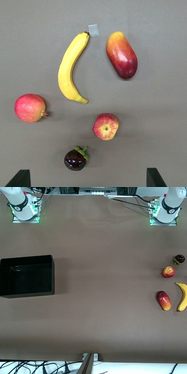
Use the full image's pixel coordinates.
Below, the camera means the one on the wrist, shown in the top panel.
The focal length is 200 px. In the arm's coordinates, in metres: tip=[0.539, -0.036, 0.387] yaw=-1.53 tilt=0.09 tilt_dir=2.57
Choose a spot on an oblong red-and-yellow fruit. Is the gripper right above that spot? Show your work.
Oblong red-and-yellow fruit: pixel (122, 55)
Going straight down, the gripper lands at: (106, 97)
Error right in the picture ≈ 0.043 m
Error up in the picture ≈ 0.111 m
Picture right, in the arm's axes = (cos(yaw), sin(yaw)) = (cos(-1.53), sin(-1.53)) = (0.041, -0.999)
Picture up, in the arm's axes = (-sin(yaw), cos(yaw)) = (0.999, 0.041)
Move = error right · picture right + error up · picture up = 0.043 · (0.041, -0.999) + 0.111 · (0.999, 0.041) = (0.113, -0.038) m
Target = tip + move = (0.539, -0.036) + (0.113, -0.038) = (0.652, -0.074) m
Distance to move = √(0.113² + (-0.038)²) = 0.119 m
Lined up (within 0.02 m)? 0.119 ≥ 0.02, so no
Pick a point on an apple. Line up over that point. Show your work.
Apple: pixel (106, 126)
Going straight down, the gripper lands at: (106, 97)
Error right in the picture ≈ 0.000 m
Error up in the picture ≈ -0.064 m
Picture right, in the arm's axes = (cos(yaw), sin(yaw)) = (cos(-1.53), sin(-1.53)) = (0.041, -0.999)
Picture up, in the arm's axes = (-sin(yaw), cos(yaw)) = (0.999, 0.041)
Move = error right · picture right + error up · picture up = 0.000 · (0.041, -0.999) + (-0.064) · (0.999, 0.041) = (-0.064, -0.003) m
Target = tip + move = (0.539, -0.036) + (-0.064, -0.003) = (0.475, -0.039) m
Distance to move = √((-0.064)² + (-0.003)²) = 0.064 m
Lined up before the move (within 0.02 m)? 0.064 ≥ 0.02, so no
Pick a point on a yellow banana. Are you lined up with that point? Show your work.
Yellow banana: pixel (69, 68)
Going straight down, the gripper lands at: (106, 97)
Error right in the picture ≈ -0.093 m
Error up in the picture ≈ 0.084 m
Picture right, in the arm's axes = (cos(yaw), sin(yaw)) = (cos(-1.53), sin(-1.53)) = (0.041, -0.999)
Picture up, in the arm's axes = (-sin(yaw), cos(yaw)) = (0.999, 0.041)
Move = error right · picture right + error up · picture up = -0.093 · (0.041, -0.999) + 0.084 · (0.999, 0.041) = (0.080, 0.096) m
Target = tip + move = (0.539, -0.036) + (0.080, 0.096) = (0.619, 0.060) m
Distance to move = √(0.080² + 0.096²) = 0.125 m
Lined up (within 0.02 m)? 0.125 ≥ 0.02, so no
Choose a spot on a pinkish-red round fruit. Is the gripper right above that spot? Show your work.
Pinkish-red round fruit: pixel (30, 107)
Going straight down, the gripper lands at: (106, 97)
Error right in the picture ≈ -0.191 m
Error up in the picture ≈ -0.013 m
Picture right, in the arm's axes = (cos(yaw), sin(yaw)) = (cos(-1.53), sin(-1.53)) = (0.041, -0.999)
Picture up, in the arm's axes = (-sin(yaw), cos(yaw)) = (0.999, 0.041)
Move = error right · picture right + error up · picture up = -0.191 · (0.041, -0.999) + (-0.013) · (0.999, 0.041) = (-0.021, 0.190) m
Target = tip + move = (0.539, -0.036) + (-0.021, 0.190) = (0.518, 0.154) m
Distance to move = √((-0.021)² + 0.190²) = 0.191 m
Lined up (within 0.02 m)? 0.191 ≥ 0.02, so no
